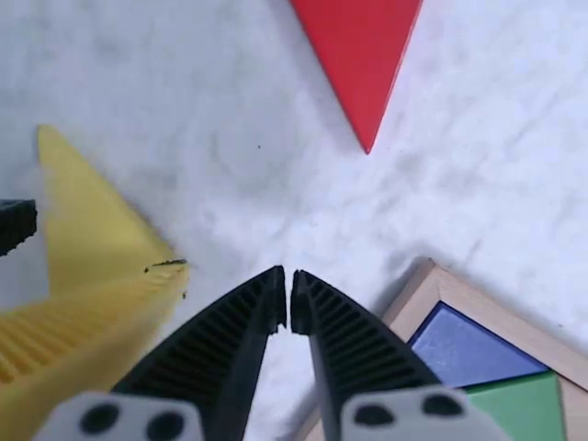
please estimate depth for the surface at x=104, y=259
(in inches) 6.1
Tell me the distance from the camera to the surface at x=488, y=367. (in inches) 5.8
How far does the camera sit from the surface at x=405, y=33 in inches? 5.1
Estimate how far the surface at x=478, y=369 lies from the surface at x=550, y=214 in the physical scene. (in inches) 2.4
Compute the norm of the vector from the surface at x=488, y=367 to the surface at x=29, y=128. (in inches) 7.1
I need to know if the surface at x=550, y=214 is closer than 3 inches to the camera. no
